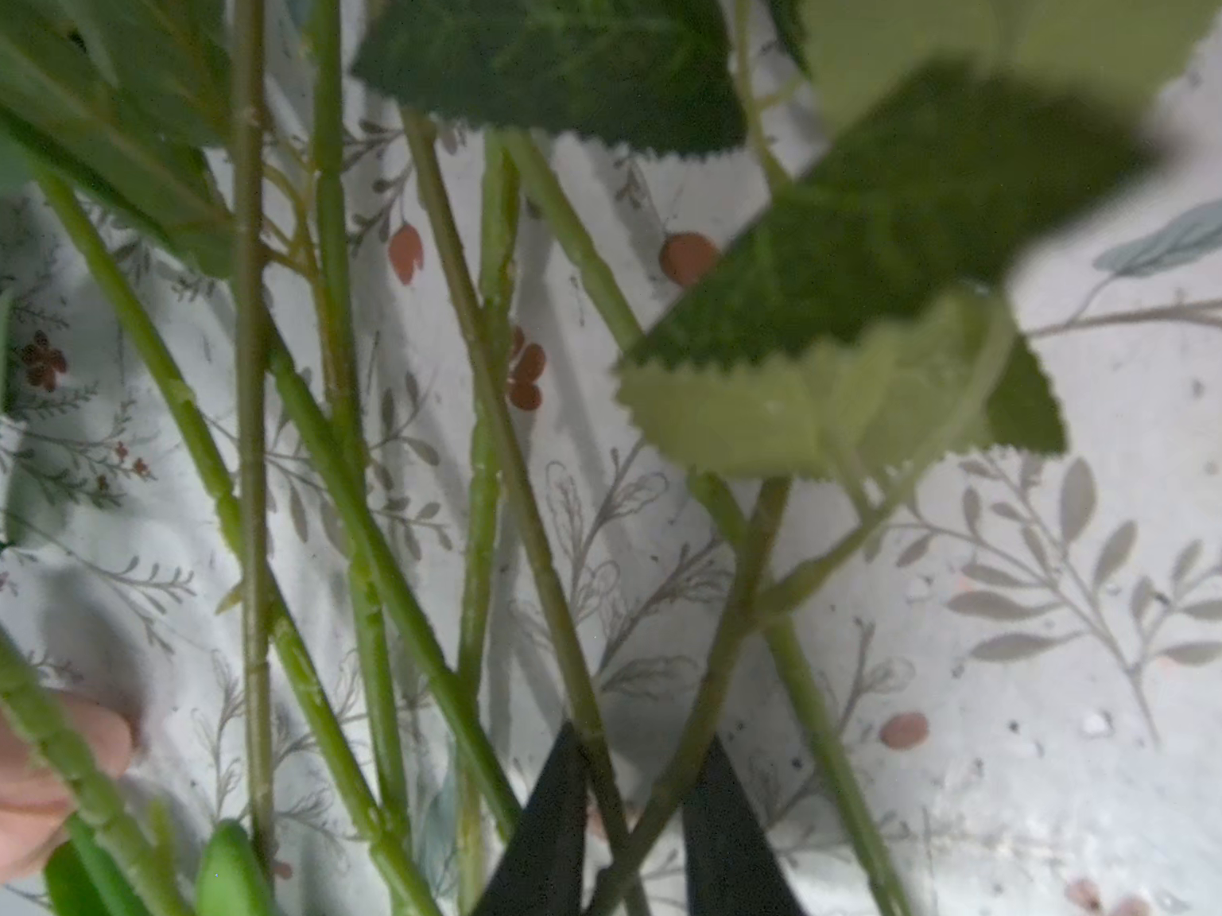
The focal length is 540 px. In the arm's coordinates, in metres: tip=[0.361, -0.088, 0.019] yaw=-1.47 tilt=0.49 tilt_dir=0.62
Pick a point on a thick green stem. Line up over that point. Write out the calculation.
Thick green stem: at (630, 859)
Going straight down, the gripper lands at: (637, 733)
Gap right in the image ≈ 0.000 m
Gap up in the image ≈ -0.020 m
Image right, in the arm's axes = (cos(yaw), sin(yaw)) = (cos(-1.47), sin(-1.47)) = (0.101, -0.995)
Image up, in the arm's axes = (-sin(yaw), cos(yaw)) = (0.995, 0.101)
Move = gap right · image right + gap up · image up = 0.000 · (0.101, -0.995) + (-0.020) · (0.995, 0.101) = (-0.020, -0.002) m
New position = tip + move = (0.361, -0.088) + (-0.020, -0.002) = (0.341, -0.090) m
Length of the move = √((-0.020)² + (-0.002)²) = 0.02010 m
Lined up to begin with (within 0.02 m)? 0.02010 ≥ 0.02, so no
